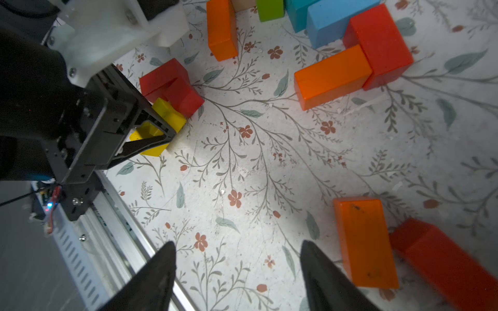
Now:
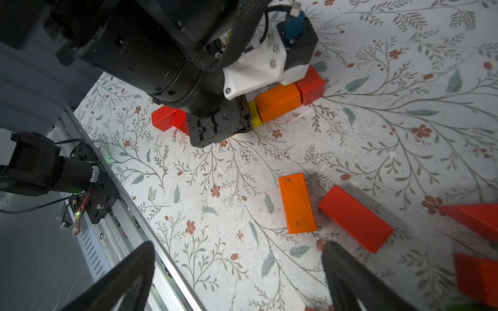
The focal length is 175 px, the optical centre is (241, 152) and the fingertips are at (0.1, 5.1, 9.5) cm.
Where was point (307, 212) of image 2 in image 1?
[385, 262]
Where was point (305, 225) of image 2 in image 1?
[380, 279]
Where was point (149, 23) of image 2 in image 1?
out of view
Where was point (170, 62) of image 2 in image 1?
out of view
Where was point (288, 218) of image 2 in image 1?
[353, 264]
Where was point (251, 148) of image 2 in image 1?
[287, 145]
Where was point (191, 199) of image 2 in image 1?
[200, 205]
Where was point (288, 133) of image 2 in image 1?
[346, 129]
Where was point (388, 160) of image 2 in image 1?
out of view
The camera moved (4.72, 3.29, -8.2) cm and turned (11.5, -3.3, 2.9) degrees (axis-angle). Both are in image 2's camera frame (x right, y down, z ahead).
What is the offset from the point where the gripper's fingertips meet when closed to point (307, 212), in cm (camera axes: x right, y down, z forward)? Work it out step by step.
Match in image 1: (385, 262)
Lens distortion: small
Without the rotation = (385, 262) rotated by (-11.5, 3.3, -2.9) degrees = (438, 318)
Shift in x = 438 - 307 = 131 px
Pixels from centre = 438 - 241 = 197 px
Depth = (focal length * move right - pixels from centre * move ahead) / shift = (175 * 4.72 - 197 * (-8.2)) / 131 = (826 - (-1615.4)) / 131 = 2441.4 / 131 = 18.6 cm
Right of the camera ≈ 7.1 cm
Down from the camera ≈ 6.0 cm
From the fingertips = (right, down, depth) - fingertips = (7.1, 6.0, 18.6) - (0.1, 5.1, 9.5) = (7.0, 0.9, 9.1) cm
Between the fingers? no
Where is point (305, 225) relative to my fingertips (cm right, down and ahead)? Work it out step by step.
Match in image 1: (380, 279)
Lens distortion: small
Without the rotation = (380, 279) rotated by (-11.5, 3.3, -2.9) degrees = (437, 343)
Shift in x = 437 - 305 = 132 px
Pixels from centre = 437 - 241 = 196 px
Depth = (focal length * move right - pixels from centre * move ahead) / shift = (175 * 4.72 - 196 * (-8.2)) / 132 = (826 - (-1607.2)) / 132 = 2433.2 / 132 = 18.4 cm
Right of the camera ≈ 6.8 cm
Down from the camera ≈ 7.3 cm
From the fingertips = (right, down, depth) - fingertips = (6.8, 7.3, 18.4) - (0.1, 5.1, 9.5) = (6.7, 2.2, 8.9) cm
Between the fingers? no
